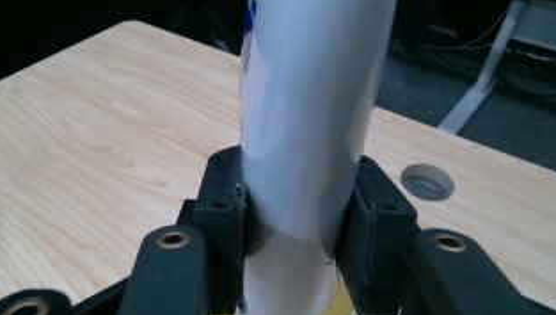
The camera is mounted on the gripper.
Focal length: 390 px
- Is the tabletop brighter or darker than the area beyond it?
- The tabletop is brighter than the dim area beyond it.
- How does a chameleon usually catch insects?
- It shoots out its long, sticky tongue to grab them.
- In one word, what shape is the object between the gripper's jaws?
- Cylinder
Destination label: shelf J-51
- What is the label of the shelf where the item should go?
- Shelf J-51
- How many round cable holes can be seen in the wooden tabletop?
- Just one
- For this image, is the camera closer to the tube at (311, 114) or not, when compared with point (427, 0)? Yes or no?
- Yes.
